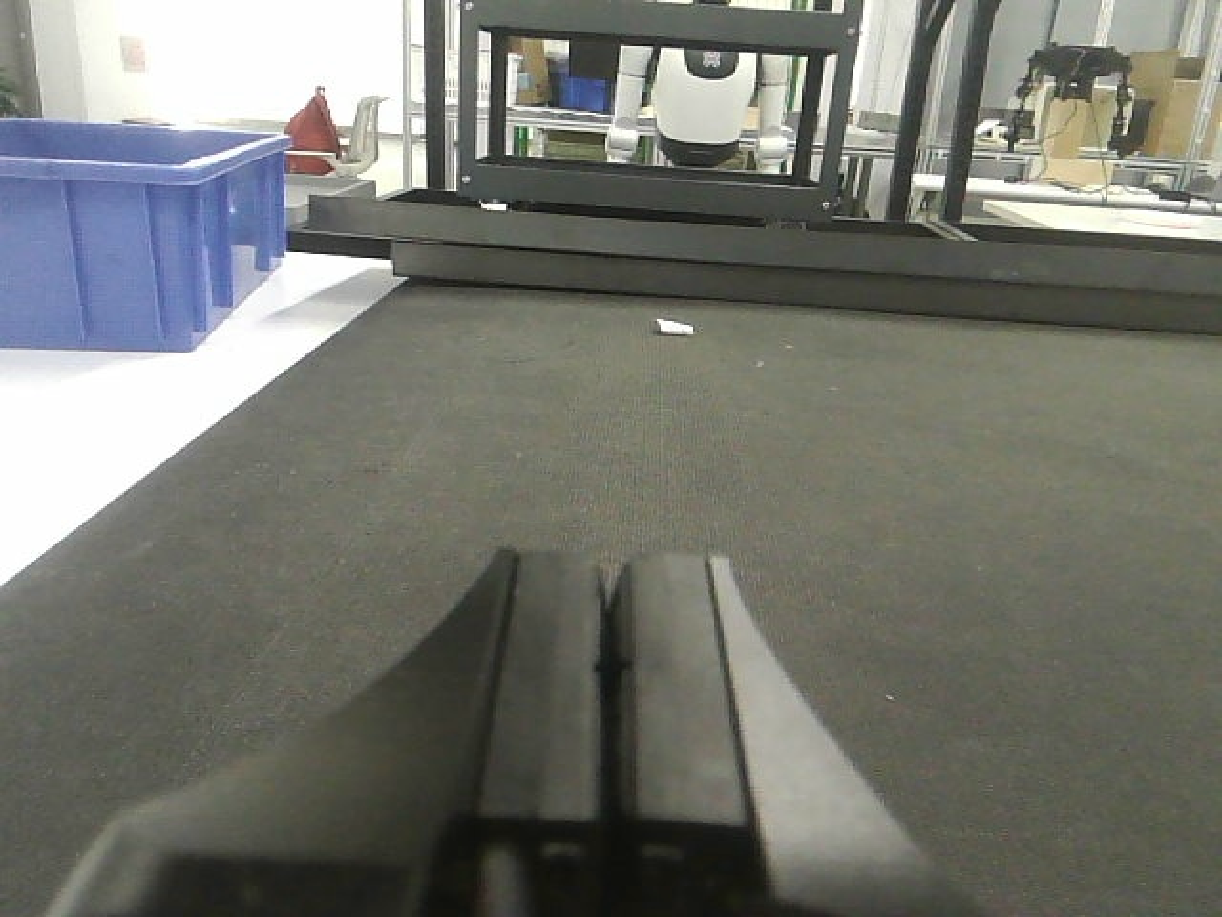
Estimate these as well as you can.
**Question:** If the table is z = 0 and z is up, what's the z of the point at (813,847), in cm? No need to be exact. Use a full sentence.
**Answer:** The point at (813,847) is 16 cm above the table.

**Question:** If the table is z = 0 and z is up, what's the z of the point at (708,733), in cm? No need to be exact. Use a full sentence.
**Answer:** Measured up from the table, the point at (708,733) is at 16 cm.

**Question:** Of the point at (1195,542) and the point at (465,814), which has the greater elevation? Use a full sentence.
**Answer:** Of the point at (1195,542) and the point at (465,814), the point at (465,814) is higher.

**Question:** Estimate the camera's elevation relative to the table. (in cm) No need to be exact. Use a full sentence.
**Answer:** The camera is 21 cm above the table.

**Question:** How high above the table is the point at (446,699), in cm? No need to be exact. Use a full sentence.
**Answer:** The point at (446,699) is 16 cm above the table.

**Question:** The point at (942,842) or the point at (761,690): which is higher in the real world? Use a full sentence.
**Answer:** The one that's higher is the point at (761,690).

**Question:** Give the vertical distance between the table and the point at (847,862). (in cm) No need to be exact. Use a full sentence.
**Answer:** Measured up from the table, the point at (847,862) is at 16 cm.

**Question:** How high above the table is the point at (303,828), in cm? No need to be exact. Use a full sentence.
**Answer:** The point at (303,828) is 17 cm above the table.

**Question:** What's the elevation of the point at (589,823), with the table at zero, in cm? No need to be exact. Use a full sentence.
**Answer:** The point at (589,823) is 16 cm above the table.

